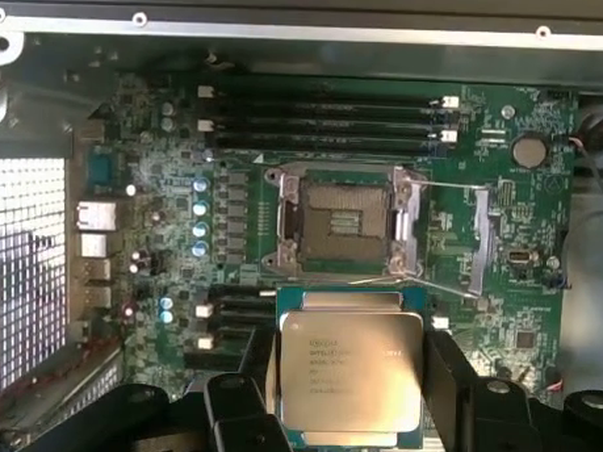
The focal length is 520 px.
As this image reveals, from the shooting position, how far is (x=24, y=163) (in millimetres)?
258

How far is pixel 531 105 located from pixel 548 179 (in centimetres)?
4.8

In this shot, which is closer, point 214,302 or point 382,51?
point 382,51

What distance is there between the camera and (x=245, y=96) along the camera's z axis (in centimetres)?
32.4

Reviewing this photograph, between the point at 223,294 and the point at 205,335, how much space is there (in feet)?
0.093

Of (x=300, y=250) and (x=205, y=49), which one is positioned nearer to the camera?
(x=205, y=49)

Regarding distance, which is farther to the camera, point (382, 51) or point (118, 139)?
point (118, 139)

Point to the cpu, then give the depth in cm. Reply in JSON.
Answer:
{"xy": [351, 369], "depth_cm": 14.0}

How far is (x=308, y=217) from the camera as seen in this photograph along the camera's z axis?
13.12 inches

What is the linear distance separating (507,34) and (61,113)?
20.6cm

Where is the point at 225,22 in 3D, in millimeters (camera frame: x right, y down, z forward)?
(-26, -70, 175)

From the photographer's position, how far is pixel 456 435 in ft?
0.367

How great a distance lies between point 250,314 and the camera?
340mm

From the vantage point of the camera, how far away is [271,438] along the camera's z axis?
86mm

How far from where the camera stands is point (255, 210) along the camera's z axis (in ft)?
1.102

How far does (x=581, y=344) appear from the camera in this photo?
351 mm

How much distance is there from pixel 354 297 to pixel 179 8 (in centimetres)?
11.5

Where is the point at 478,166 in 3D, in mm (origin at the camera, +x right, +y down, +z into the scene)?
(113, -38, 327)
